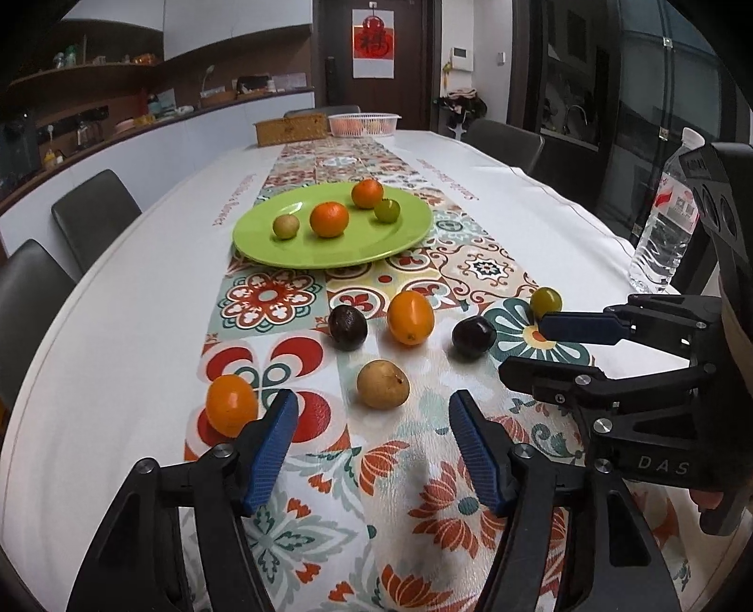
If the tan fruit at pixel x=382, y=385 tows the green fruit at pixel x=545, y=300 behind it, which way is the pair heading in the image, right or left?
left
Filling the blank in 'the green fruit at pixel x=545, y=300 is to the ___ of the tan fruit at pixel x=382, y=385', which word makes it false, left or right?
left
